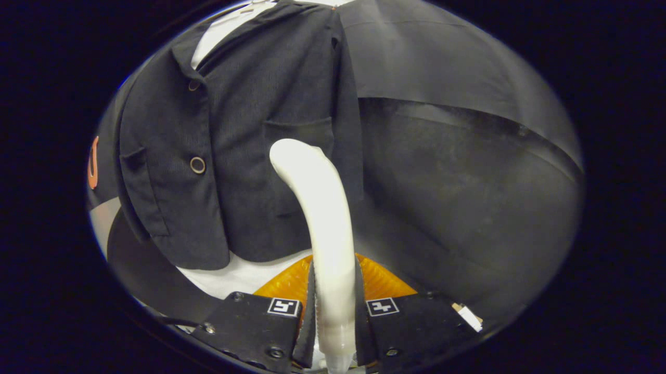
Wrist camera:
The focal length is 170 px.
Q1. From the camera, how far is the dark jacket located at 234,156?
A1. Approx. 0.176m.

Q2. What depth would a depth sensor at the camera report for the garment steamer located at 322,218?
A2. Approx. 0.115m.

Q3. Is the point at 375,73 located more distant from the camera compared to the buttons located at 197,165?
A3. Yes.

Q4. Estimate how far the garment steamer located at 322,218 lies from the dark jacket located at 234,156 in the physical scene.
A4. Approx. 0.151m.

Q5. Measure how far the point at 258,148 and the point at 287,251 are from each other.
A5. Approx. 0.188m.

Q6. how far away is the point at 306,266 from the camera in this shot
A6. Approx. 0.117m.

